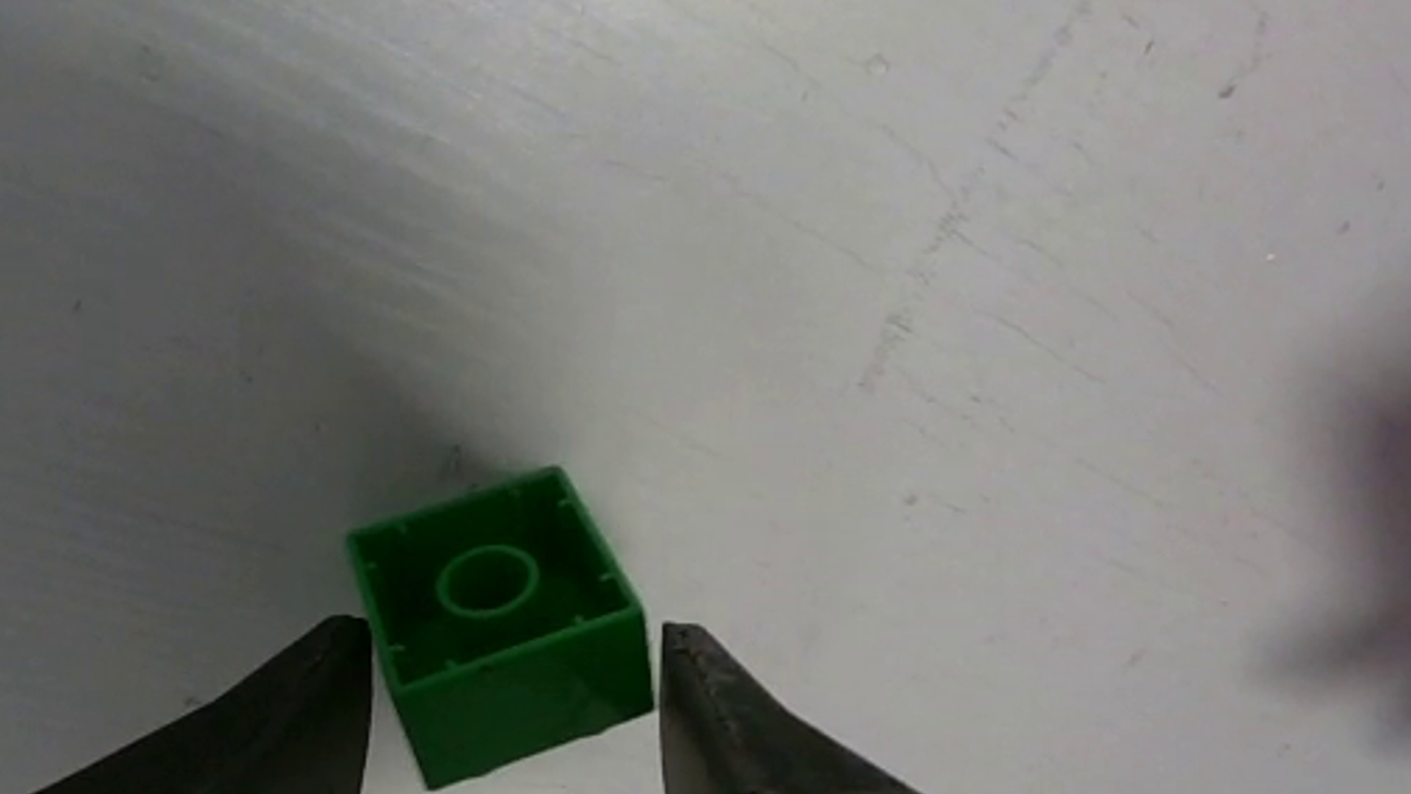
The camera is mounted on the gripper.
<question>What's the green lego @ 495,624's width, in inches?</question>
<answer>Somewhere near 1.2 in.</answer>
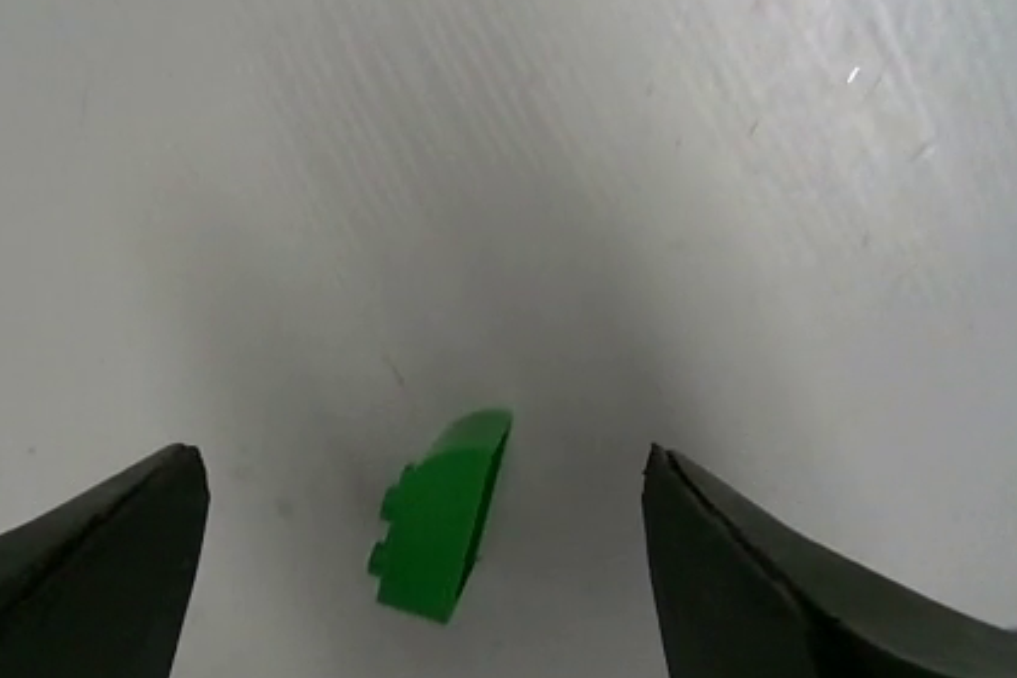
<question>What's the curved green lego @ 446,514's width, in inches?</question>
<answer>Somewhere near 1.0 in.</answer>
